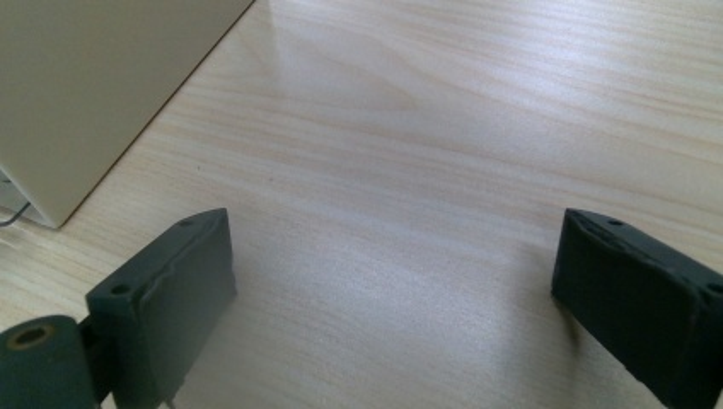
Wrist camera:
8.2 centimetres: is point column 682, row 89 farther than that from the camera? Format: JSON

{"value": true}

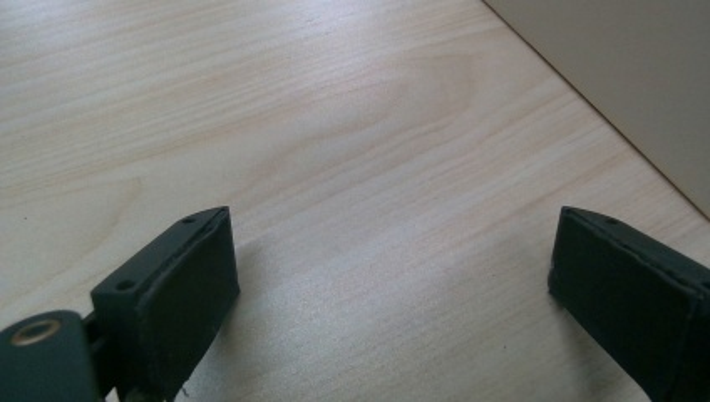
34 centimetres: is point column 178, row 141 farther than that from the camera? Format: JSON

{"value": false}

